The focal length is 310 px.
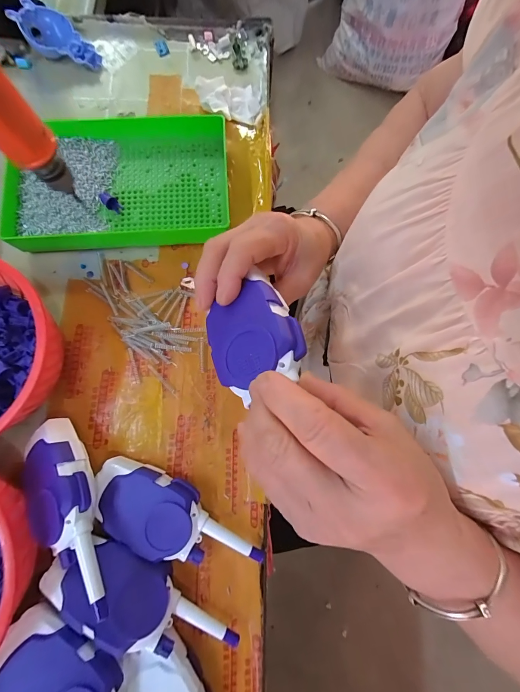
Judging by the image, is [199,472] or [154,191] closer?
[199,472]

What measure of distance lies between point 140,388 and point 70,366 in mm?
82

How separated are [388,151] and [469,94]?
12.5 centimetres

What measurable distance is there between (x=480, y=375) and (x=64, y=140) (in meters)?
0.48

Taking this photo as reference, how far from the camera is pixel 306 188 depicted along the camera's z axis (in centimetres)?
120.6

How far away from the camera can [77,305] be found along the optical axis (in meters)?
0.35

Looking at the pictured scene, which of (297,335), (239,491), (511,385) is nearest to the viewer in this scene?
(511,385)

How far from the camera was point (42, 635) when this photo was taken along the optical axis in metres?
0.24

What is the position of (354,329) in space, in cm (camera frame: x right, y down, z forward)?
(8.0, -1.4, 26.3)

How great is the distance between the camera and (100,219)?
0.36 m

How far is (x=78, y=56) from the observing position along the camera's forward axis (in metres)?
0.40

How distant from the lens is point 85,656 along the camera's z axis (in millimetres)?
243

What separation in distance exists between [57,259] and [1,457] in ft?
0.72

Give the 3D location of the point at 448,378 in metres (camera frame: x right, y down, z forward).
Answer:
(0.108, 0.019, 0.178)

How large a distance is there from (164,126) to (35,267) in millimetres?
223

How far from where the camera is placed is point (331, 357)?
297 mm

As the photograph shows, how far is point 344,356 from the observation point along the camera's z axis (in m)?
0.28

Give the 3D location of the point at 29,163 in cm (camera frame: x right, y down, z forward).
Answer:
(-15.4, -12.2, 20.8)

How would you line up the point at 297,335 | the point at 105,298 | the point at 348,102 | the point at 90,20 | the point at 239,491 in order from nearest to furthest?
1. the point at 297,335
2. the point at 239,491
3. the point at 105,298
4. the point at 90,20
5. the point at 348,102

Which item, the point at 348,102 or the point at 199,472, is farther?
the point at 348,102

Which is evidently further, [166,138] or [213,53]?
[213,53]

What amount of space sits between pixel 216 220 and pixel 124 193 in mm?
113

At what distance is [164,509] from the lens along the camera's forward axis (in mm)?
278
